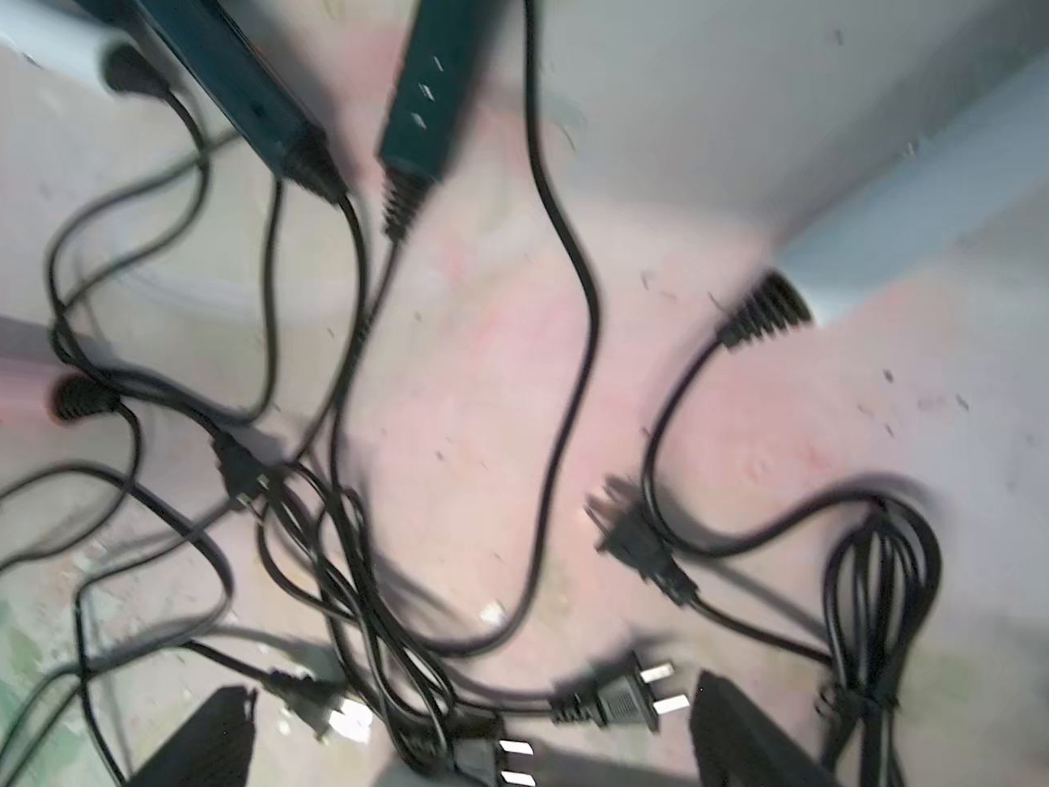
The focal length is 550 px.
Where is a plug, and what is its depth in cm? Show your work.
Position in the image: (620, 701)
Edge pixels: (619, 725), (625, 662)
Size in the image = √((625 - 619)² + (725 - 662)²) = 63 px
Physical size ≈ 2.7 cm
Depth = focal length × physical size / size in the image = 550 × 2.7 / 63 = 23.6 cm
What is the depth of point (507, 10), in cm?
26.0
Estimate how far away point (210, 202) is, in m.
0.305
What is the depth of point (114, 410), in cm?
31.0
